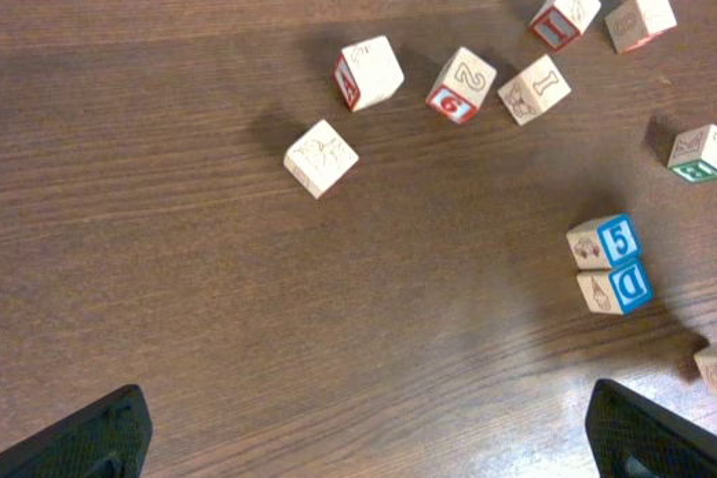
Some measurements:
### I'm aiming for the green-marked cube at (705, 146): left or right from here?
Right

### right of the claw: the green-marked block at (695, 171)?
Yes

